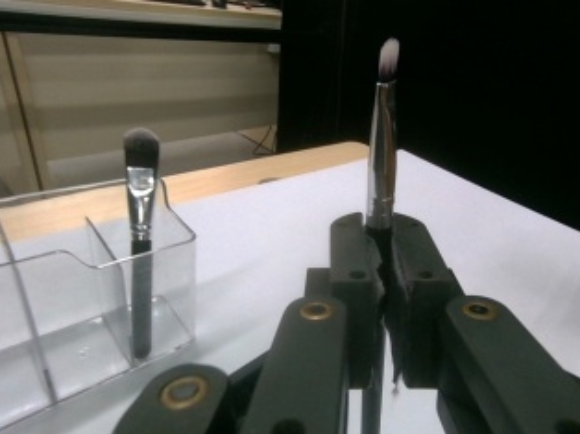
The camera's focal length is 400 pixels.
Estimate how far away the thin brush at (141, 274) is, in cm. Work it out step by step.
True size ~ 14.0 cm
Edges: (141, 128), (141, 357)
Apparent size = 357 - 128 = 229 px
Depth = focal length * true size / apparent size = 400 * 14.0 / 229 = 24.5 cm
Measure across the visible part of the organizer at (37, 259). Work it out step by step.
True size ~ 11.7 cm
Edges: (70, 189), (70, 396)
Apparent size = 396 - 189 = 207 px
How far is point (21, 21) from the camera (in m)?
0.79
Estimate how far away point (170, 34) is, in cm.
100.8
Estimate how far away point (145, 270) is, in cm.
21.5
